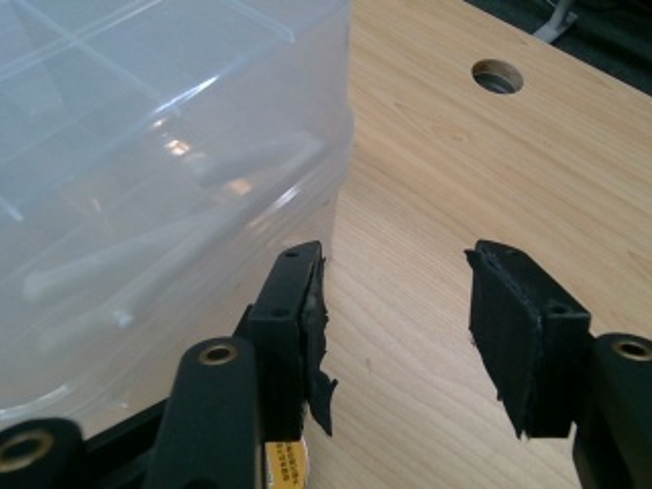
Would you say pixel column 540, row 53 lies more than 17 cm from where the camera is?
Yep
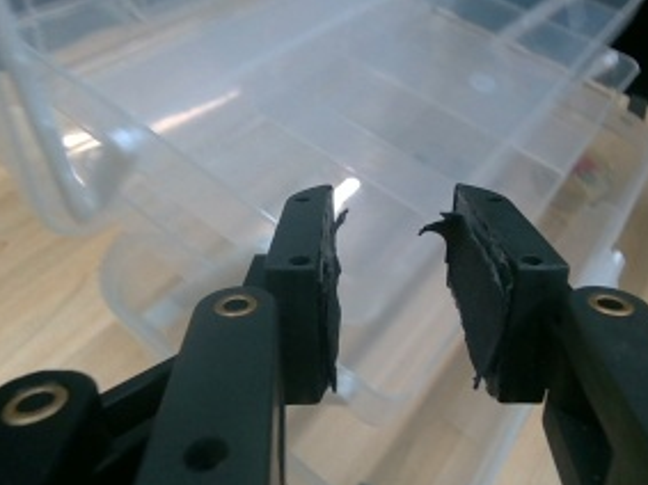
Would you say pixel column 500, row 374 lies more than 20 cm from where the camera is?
Nope
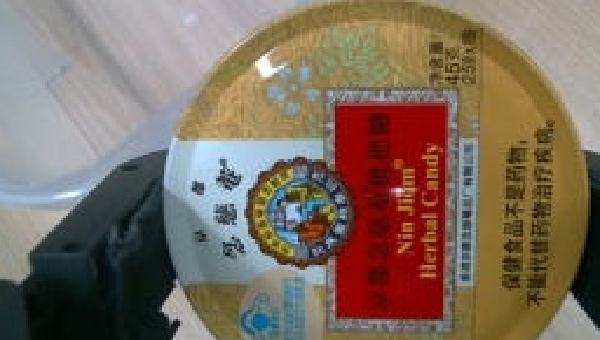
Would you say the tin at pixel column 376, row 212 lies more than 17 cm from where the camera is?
Nope
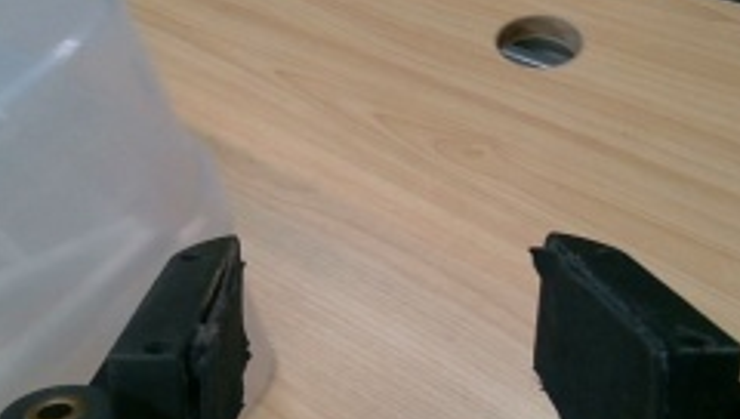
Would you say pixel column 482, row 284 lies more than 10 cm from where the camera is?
Yep
